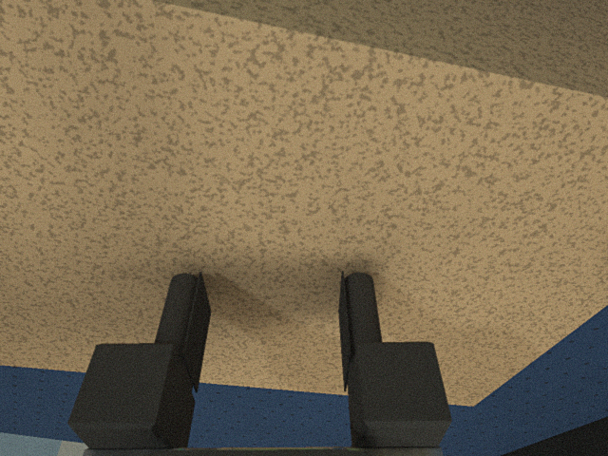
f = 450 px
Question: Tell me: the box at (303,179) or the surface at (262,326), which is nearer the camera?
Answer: the box at (303,179)

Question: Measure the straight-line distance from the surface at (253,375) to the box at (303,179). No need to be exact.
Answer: 12 cm

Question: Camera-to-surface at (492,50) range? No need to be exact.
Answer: 10 cm

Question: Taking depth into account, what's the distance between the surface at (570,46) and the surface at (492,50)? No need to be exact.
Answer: 3 cm

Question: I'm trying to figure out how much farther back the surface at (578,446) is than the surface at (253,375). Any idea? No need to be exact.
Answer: 35 cm

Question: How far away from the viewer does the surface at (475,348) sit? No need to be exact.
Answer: 18 cm

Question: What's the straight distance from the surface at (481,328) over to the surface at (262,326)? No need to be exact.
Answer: 8 cm

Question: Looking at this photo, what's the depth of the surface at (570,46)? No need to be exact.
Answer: 12 cm

